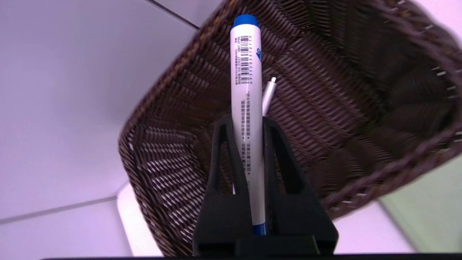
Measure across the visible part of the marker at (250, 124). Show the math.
Real size ≈ 1.4 cm
Edges: (233, 125), (262, 124)
Apparent size = √((262 − 233)² + (125 − 124)²) = 29 px
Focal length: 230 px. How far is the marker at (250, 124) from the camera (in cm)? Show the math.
Depth = focal length × real size / apparent size = 230 × 1.4 / 29 = 11.1 cm
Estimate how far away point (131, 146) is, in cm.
29.3
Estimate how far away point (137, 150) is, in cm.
29.6
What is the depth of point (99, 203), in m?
0.461
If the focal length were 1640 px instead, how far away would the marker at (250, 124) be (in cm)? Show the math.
Depth = focal length × real size / apparent size = 1640 × 1.4 / 29 = 79.2 cm
